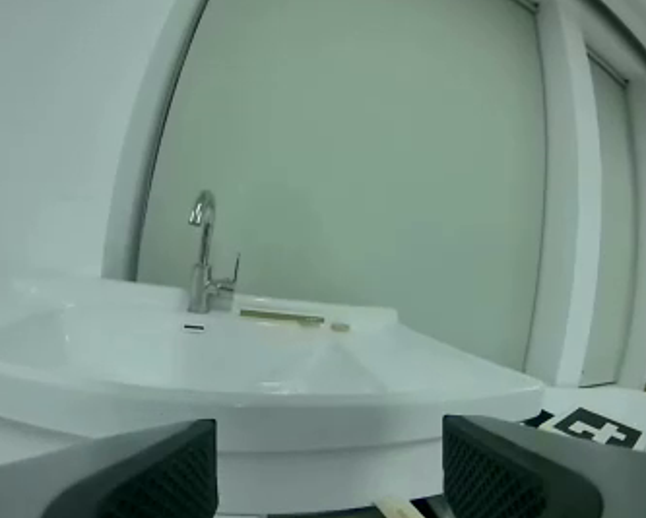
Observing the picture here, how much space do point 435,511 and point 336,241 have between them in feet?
2.40

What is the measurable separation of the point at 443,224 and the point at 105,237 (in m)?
1.02

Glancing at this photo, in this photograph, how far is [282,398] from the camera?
24.3cm

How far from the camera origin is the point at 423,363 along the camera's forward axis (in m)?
0.47

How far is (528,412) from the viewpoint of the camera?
1.022 ft

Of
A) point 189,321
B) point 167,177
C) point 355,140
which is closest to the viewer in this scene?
point 189,321

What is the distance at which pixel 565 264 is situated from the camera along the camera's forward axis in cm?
99.7

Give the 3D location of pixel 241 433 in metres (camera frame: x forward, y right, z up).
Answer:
(0.224, -0.072, -0.149)

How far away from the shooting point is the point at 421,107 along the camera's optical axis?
97.5 cm

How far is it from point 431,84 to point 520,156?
50.4 cm

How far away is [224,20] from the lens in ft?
2.74

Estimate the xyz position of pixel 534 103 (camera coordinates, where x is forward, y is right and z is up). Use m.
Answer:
(1.110, 0.990, 0.758)

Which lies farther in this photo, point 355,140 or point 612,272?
point 612,272

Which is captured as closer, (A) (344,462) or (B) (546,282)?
(A) (344,462)

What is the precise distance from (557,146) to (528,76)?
38.6cm

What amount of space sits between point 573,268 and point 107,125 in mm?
1645

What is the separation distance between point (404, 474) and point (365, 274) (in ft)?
2.24

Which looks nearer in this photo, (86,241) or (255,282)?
(86,241)

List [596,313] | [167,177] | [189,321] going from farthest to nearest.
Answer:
1. [596,313]
2. [167,177]
3. [189,321]

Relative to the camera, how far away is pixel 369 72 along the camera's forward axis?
3.065ft

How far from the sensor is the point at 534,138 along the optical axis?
110.3 centimetres

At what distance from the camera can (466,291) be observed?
1012 mm

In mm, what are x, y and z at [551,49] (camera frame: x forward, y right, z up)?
(1067, 1140, 1097)
